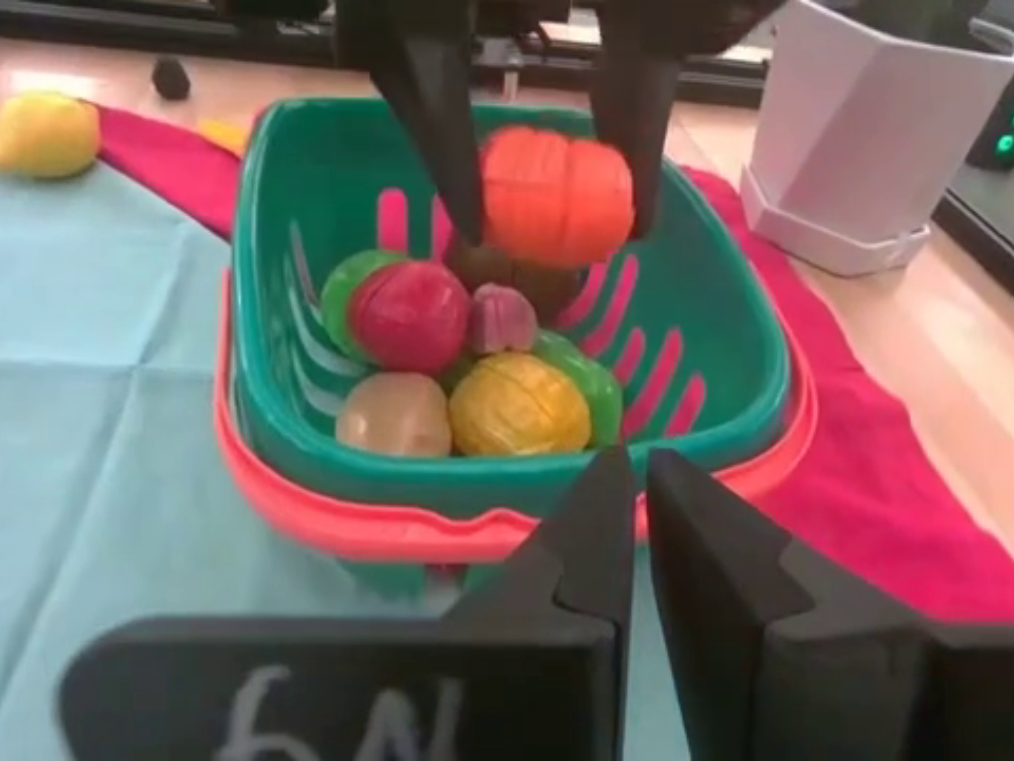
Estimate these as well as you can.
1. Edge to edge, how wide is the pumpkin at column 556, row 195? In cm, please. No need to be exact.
4 centimetres
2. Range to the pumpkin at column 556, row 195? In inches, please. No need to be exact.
8 inches
